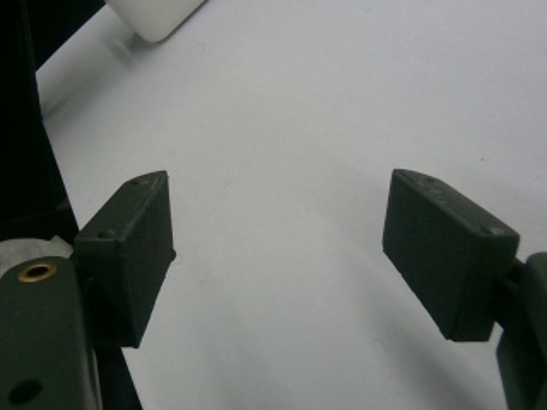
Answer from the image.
Estimate the extra distance from the camera to pixel 272,50 compared with the bare white table at 370,111. (Unit: mm) 69 mm
Estimate the extra distance from the camera to pixel 53,221 compared with pixel 462,168. (Unit: mm) 225 mm
Estimate the extra distance from the camera to pixel 127,57 compared with pixel 180,84. (Unit: mm) 76 mm
Estimate the extra distance from the camera to pixel 152,156 compared with pixel 368,106. (Unit: mm) 69 mm
Measure the straight-line distance from pixel 462,168 to the bare white table at 370,111. (Unit: mm) 59 mm
Distance between pixel 152,156 and pixel 127,57 please
(Unit: mm) 174 mm
